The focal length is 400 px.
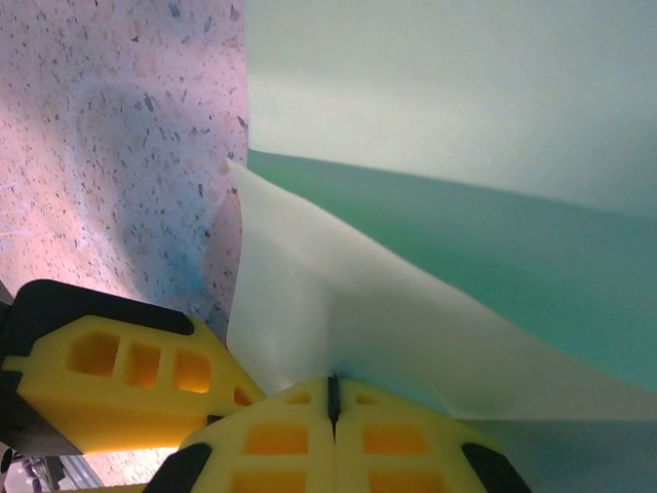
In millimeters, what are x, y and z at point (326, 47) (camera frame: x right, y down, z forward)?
(-1, -36, 71)

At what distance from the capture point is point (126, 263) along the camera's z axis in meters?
0.15

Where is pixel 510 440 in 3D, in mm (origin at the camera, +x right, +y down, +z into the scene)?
(32, 33, 70)

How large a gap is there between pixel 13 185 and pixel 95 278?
0.285ft

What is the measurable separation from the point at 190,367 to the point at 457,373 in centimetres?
6.8

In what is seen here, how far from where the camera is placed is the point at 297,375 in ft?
0.33

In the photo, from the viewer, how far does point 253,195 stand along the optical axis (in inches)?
3.70

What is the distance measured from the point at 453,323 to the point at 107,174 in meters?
0.13

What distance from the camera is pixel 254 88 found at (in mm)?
85

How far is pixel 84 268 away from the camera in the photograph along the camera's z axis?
6.96 inches

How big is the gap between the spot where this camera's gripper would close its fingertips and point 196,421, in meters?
0.03

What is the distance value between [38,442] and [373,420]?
0.09 m

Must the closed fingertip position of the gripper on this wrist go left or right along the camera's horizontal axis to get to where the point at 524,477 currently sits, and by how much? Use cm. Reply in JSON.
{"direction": "right", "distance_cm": 3.3}

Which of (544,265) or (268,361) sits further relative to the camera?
(268,361)

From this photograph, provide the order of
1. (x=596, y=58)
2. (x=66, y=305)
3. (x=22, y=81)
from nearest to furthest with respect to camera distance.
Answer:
(x=596, y=58)
(x=66, y=305)
(x=22, y=81)

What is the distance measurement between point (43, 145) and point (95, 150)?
4.9 cm

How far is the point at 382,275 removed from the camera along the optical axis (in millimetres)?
78

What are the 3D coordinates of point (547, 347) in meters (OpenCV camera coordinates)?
(0.034, 0.015, 0.062)

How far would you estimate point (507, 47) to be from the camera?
54 mm

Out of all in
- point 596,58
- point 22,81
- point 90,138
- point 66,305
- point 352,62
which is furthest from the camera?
point 22,81

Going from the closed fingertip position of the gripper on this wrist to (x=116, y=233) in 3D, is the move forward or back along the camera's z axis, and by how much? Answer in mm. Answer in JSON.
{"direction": "forward", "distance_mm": 53}

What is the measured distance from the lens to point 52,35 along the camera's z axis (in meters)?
0.14

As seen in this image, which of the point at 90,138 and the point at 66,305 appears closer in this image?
the point at 66,305

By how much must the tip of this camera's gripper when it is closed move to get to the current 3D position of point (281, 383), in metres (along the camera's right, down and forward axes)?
(-0.014, 0.000, 0.011)

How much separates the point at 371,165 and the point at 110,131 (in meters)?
0.10

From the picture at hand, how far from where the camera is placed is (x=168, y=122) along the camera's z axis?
0.351 feet

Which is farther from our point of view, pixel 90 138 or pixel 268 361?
pixel 90 138
